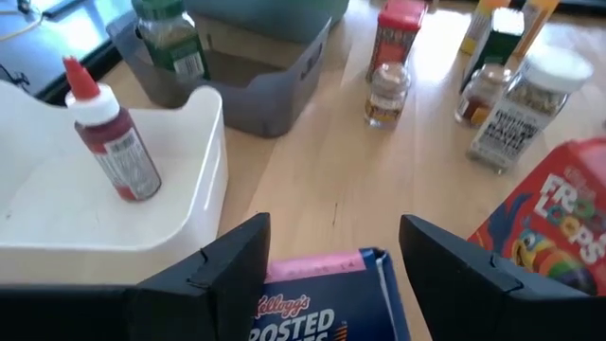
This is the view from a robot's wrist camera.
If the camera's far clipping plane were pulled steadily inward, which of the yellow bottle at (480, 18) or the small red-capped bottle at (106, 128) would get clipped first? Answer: The yellow bottle.
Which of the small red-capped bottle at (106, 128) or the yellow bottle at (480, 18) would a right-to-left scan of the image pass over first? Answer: The yellow bottle.
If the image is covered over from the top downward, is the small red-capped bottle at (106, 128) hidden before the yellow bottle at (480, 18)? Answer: No.
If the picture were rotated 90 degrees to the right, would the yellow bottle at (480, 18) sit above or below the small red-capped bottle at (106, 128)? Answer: Below.
